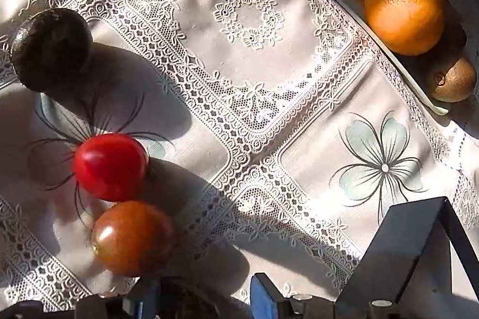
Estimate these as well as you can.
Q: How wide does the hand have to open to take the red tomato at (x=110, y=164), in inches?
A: 1.3 inches or so.
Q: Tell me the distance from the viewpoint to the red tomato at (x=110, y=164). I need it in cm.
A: That's 15.8 centimeters.
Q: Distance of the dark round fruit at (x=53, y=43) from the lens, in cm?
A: Looks like 14.6 centimeters.
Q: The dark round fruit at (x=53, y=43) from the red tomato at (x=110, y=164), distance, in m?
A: The distance is about 0.063 meters.
